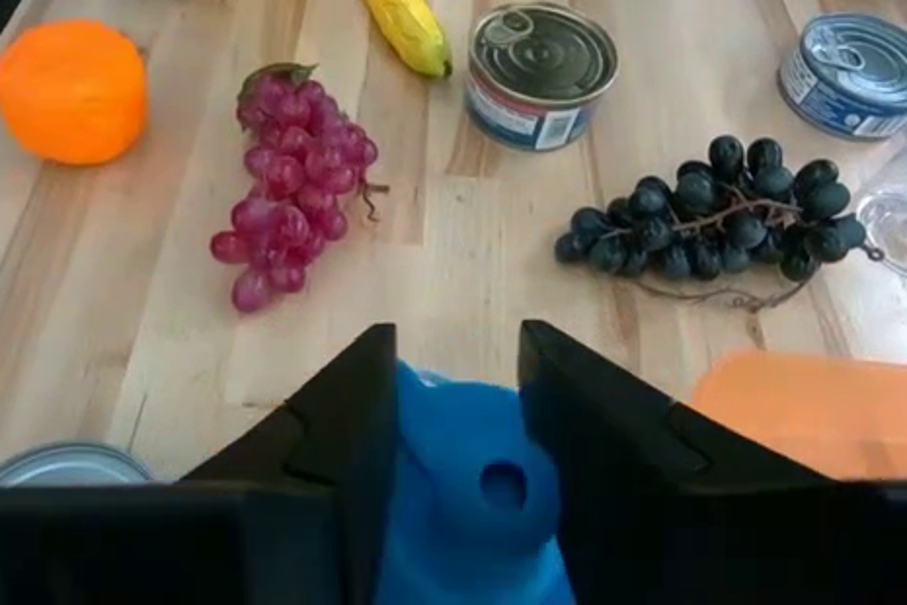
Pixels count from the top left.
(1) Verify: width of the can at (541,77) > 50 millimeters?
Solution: Yes
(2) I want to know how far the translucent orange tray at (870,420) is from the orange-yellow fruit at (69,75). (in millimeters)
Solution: 411
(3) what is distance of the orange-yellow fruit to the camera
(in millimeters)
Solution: 312
